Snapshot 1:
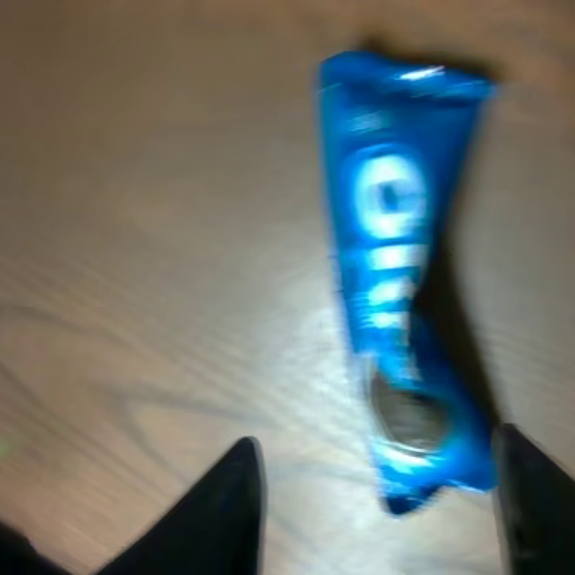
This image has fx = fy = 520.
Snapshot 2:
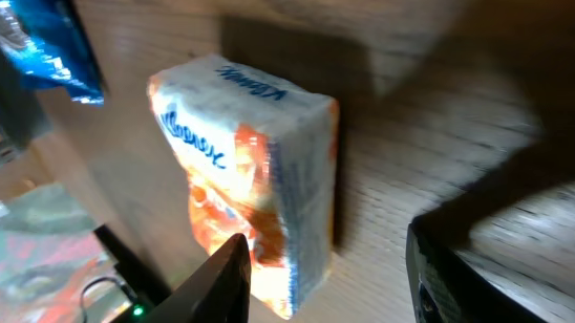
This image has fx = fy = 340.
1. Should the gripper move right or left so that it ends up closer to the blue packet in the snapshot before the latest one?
Right.
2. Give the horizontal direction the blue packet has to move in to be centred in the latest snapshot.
Right.
